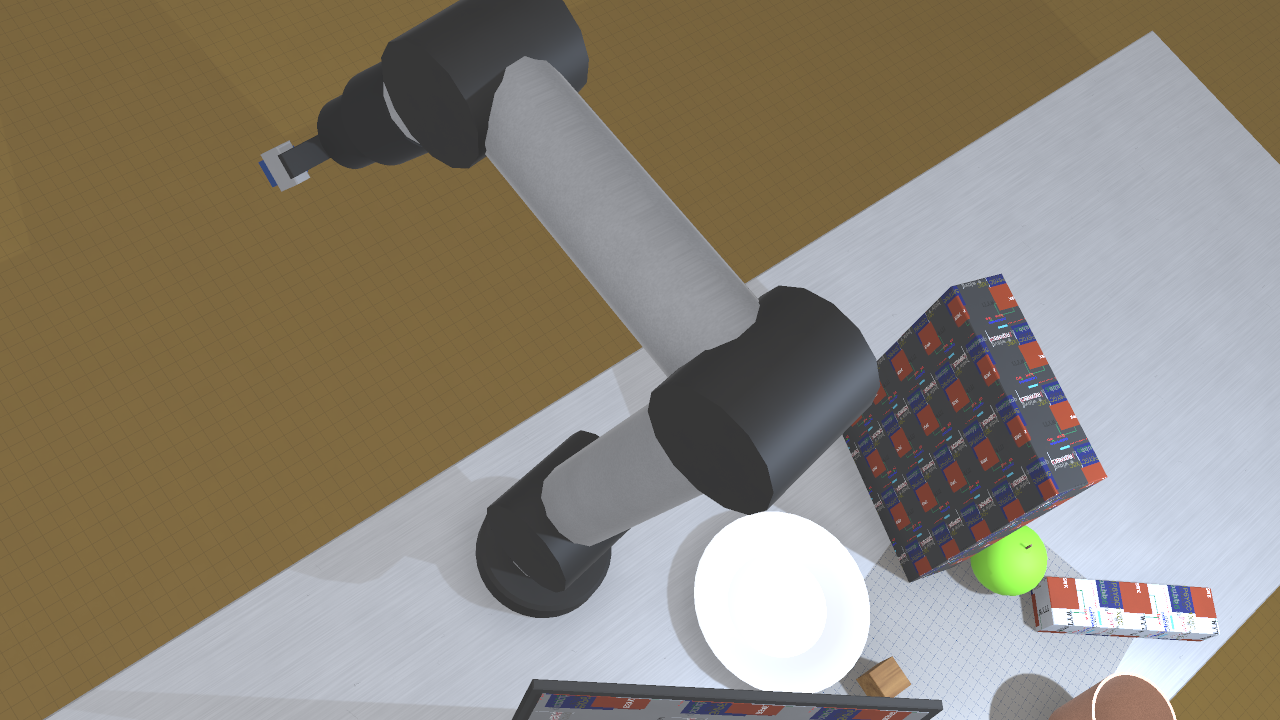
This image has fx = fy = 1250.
Distance from camera: which is greater, the plate @ [782, 603] or the spot at [549, 583]?
[a] the spot at [549, 583]
[b] the plate @ [782, 603]
=> b
Distance from camera: which is greater, the cube @ [884, 679] or the spot at [215, 212]?
[a] the spot at [215, 212]
[b] the cube @ [884, 679]
=> a
Distance from camera: which is greater, the spot at [958, 417] or the spot at [1242, 638]?
[a] the spot at [958, 417]
[b] the spot at [1242, 638]
=> b
Distance from camera: which is greater, the spot at [865, 200] or the spot at [874, 688]?
[a] the spot at [865, 200]
[b] the spot at [874, 688]
=> a
I want to know how far the box @ [967, 431] is from the camera.
[a] 7 ft
[b] 2 ft
[c] 4 ft
=> c
Please report the distance between the lens and the spot at [526, 602].
[a] 10 ft
[b] 6 ft
[c] 15 ft
[d] 4 ft
=> d
I'd like to know the distance between the plate @ [782, 603] and the spot at [526, 602]. Round it.
=> 1 ft
